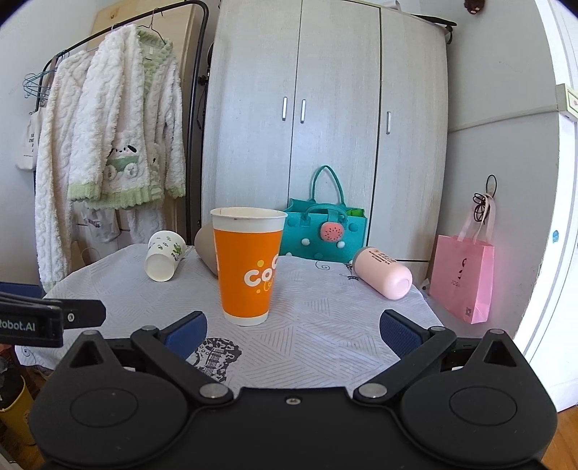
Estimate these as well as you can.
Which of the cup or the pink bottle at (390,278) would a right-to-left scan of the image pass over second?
The cup
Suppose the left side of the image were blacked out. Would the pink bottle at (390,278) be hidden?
No
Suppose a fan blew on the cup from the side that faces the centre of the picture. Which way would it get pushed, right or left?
Left
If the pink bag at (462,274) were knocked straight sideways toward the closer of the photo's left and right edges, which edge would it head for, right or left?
Right
